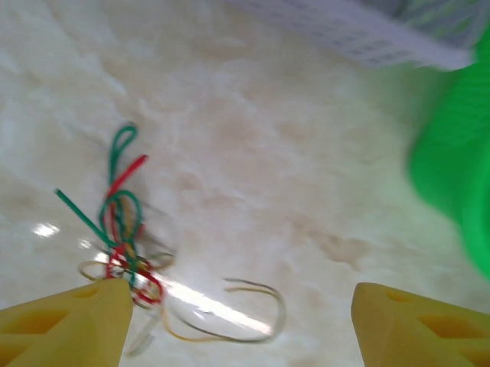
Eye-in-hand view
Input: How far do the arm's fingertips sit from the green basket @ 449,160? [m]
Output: ~0.177 m
